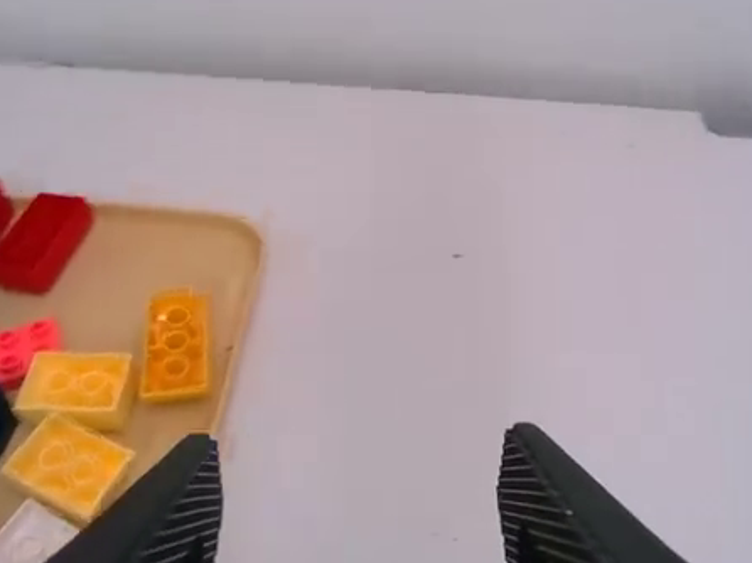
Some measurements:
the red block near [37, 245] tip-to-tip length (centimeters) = 7
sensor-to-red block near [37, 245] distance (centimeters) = 38
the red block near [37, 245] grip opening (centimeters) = 4
